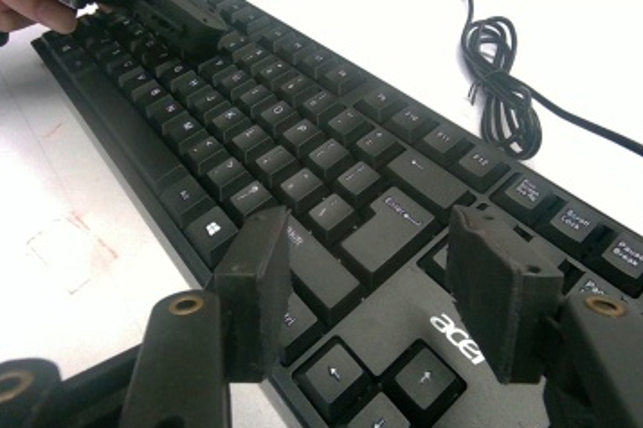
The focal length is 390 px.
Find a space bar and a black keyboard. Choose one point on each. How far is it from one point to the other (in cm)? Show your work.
Space bar: at (153, 159), depth: about 17.8 cm
Black keyboard: at (251, 130), depth: about 18.0 cm
Difference across the image: about 4.6 cm
Depth difference = 18.0 - 17.8 = 0.2 cm
Distance = sqrt(difference across the image^2 + depth difference^2) = sqrt(4.6^2 + 0.2^2) = 4.6 cm
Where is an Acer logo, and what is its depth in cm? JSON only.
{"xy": [442, 322], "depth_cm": 12.6}
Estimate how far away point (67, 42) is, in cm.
24.9
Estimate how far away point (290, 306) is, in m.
0.131
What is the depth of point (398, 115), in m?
0.176
